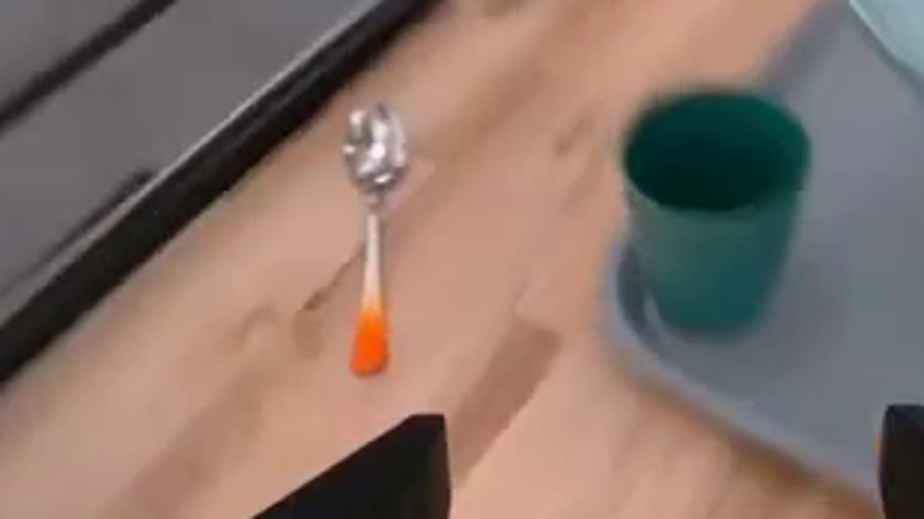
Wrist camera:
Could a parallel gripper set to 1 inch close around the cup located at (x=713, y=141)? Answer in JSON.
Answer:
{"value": false}
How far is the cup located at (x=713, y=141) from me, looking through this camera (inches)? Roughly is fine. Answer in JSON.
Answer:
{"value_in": 17}
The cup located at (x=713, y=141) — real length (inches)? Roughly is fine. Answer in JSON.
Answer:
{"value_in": 4}
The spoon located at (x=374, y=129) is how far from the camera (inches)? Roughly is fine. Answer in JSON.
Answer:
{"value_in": 21}
